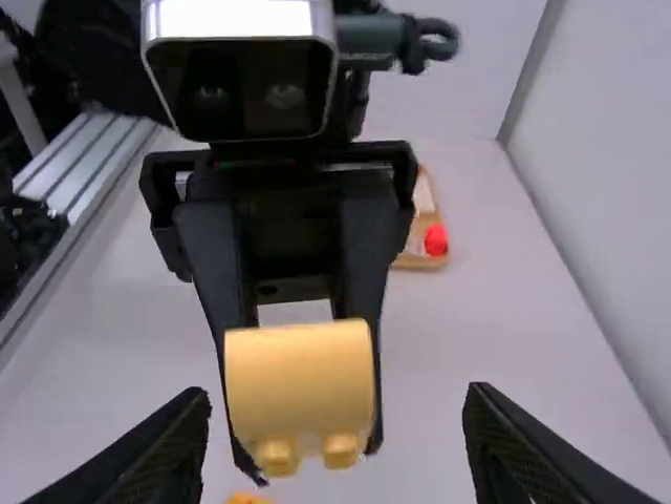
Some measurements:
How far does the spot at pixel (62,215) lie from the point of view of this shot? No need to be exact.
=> 20 in
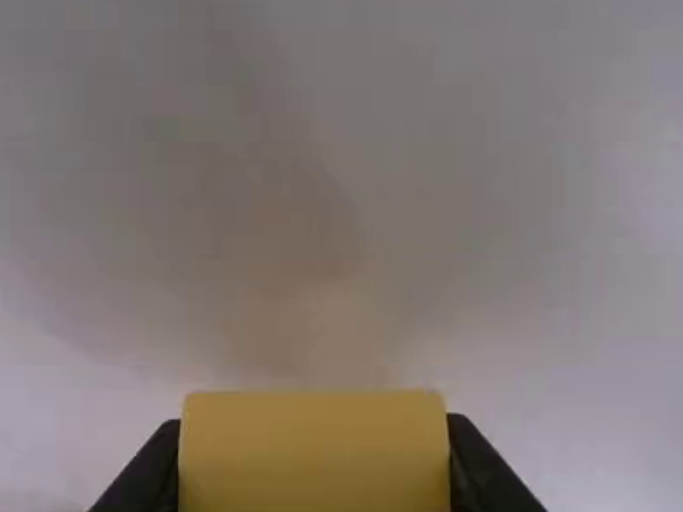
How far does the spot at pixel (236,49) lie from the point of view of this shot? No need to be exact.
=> 3 in
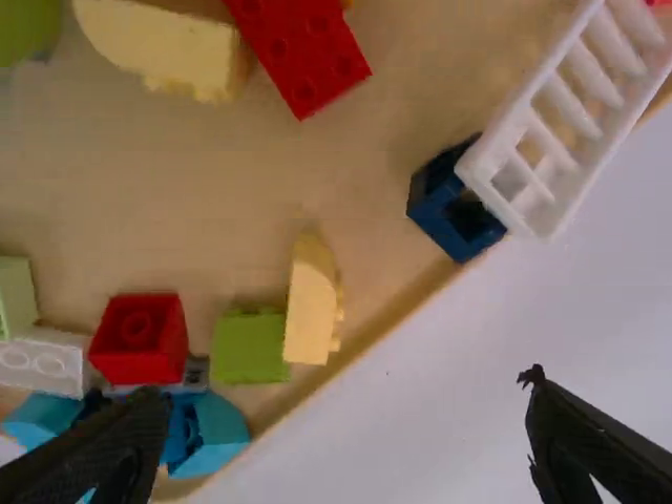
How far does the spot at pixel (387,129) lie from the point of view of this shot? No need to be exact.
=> 7 in
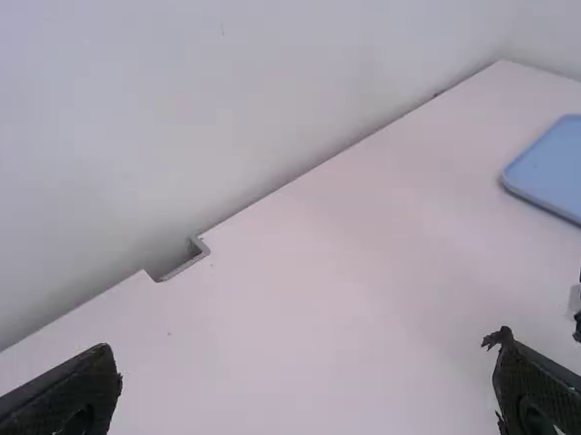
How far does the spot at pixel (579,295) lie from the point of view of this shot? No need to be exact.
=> 9 in
